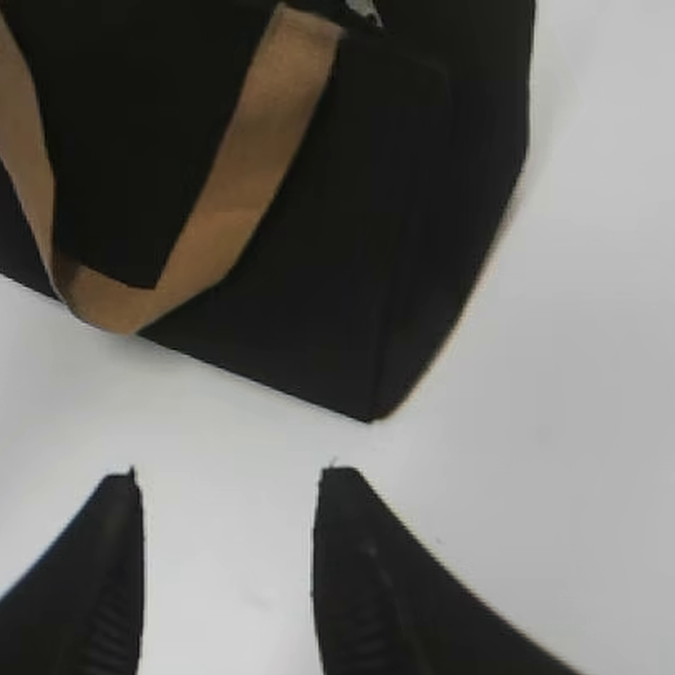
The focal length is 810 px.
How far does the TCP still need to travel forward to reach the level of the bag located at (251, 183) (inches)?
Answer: 7.8 inches
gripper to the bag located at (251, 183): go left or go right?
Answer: Right
